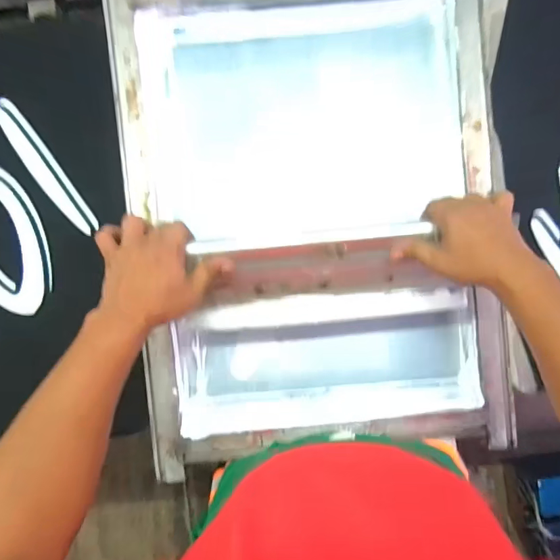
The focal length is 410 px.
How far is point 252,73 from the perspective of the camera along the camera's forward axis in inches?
24.06

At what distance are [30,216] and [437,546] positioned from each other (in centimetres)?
62.8

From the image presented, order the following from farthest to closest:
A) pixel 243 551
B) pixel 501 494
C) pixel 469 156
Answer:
1. pixel 501 494
2. pixel 469 156
3. pixel 243 551

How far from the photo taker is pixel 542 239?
1.857ft

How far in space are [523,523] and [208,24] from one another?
160.7 cm

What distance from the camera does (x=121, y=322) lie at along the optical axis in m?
0.408

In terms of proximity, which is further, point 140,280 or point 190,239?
point 190,239

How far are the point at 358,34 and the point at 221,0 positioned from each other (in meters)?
0.184

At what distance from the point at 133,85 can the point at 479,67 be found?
0.450m

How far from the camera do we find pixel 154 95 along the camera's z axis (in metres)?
0.594

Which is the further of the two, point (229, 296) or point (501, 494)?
point (501, 494)

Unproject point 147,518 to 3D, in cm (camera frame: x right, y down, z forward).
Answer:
(-46.6, 84.4, 138.2)

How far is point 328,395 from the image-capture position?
1.838 ft

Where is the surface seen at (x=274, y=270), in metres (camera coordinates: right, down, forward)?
(-0.005, -0.006, 0.498)

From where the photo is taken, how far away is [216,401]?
1.836ft

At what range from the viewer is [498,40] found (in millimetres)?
587

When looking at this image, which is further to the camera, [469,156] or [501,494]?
[501,494]

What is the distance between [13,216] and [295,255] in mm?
410

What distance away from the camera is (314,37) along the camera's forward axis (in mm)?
607

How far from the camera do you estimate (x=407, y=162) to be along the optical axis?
0.586m

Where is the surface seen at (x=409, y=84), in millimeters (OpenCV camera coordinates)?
(177, -257, 590)

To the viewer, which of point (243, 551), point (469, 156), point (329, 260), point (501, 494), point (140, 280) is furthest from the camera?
point (501, 494)

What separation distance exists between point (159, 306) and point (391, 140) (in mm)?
390
